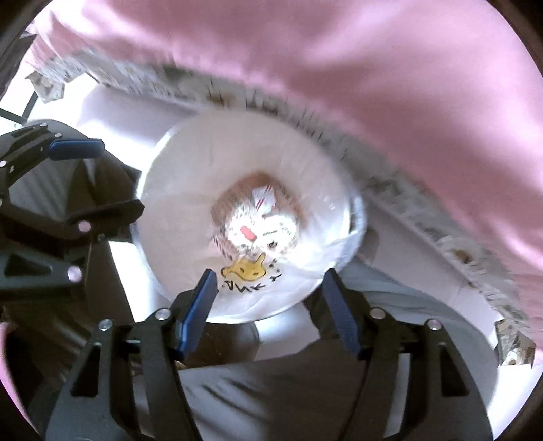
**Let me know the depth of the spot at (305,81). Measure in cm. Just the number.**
8.7

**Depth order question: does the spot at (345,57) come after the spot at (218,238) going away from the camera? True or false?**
False

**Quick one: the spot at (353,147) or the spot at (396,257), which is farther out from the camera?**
spot at (396,257)

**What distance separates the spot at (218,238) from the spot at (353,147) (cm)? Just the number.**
32.5

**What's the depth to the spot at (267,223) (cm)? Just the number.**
47.9

